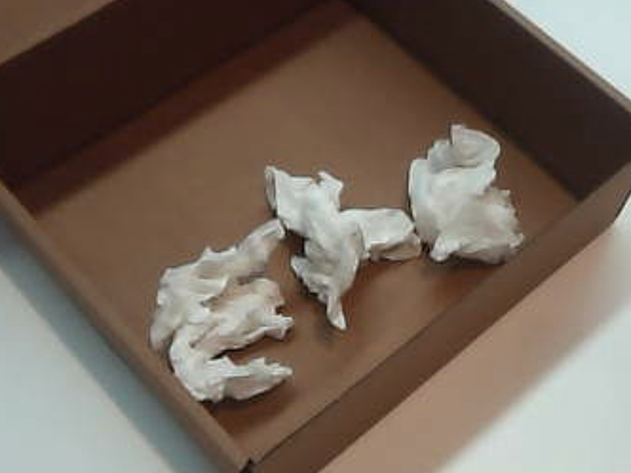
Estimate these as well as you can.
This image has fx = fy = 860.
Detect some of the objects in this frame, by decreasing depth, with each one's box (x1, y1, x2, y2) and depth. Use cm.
1. crumpled white tissue: [409, 123, 525, 264]; 34.5 cm
2. crumpled white tissue: [150, 220, 293, 403]; 33.3 cm
3. crumpled white tissue: [264, 165, 420, 331]; 32.7 cm

